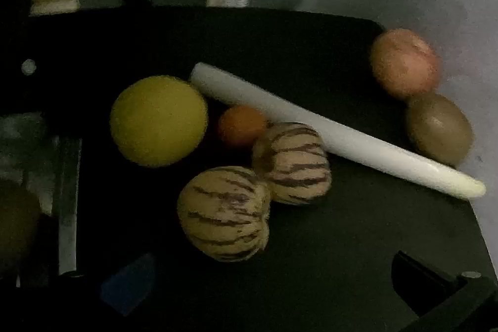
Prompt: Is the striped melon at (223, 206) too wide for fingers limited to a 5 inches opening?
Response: No

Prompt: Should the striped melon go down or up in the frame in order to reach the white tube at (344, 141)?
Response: up

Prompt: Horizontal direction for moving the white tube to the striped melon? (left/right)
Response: left

